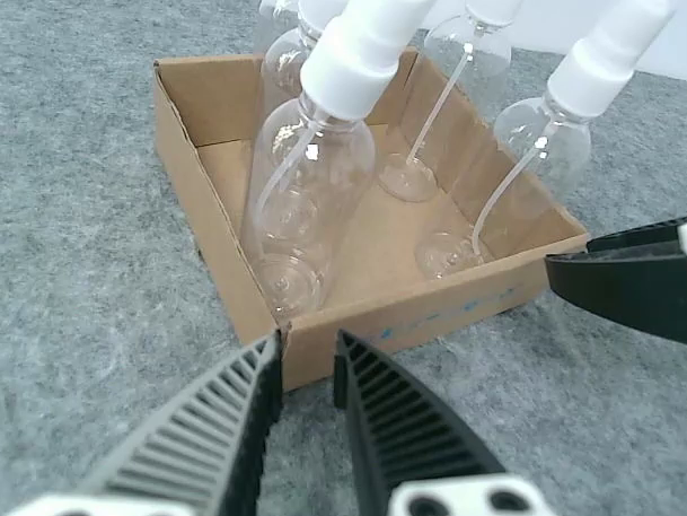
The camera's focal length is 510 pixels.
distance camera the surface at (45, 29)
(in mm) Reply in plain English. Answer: Maybe 298mm.
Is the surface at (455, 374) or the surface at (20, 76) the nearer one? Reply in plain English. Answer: The surface at (455, 374) is the nearer one.
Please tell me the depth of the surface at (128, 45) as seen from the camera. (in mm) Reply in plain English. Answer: Roughly 309mm from the viewpoint.
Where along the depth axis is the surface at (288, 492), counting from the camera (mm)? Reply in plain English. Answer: It's about 171mm away.
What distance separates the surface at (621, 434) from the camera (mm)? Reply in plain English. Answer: About 214mm.
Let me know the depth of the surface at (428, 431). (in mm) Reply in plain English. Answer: Close to 93mm.
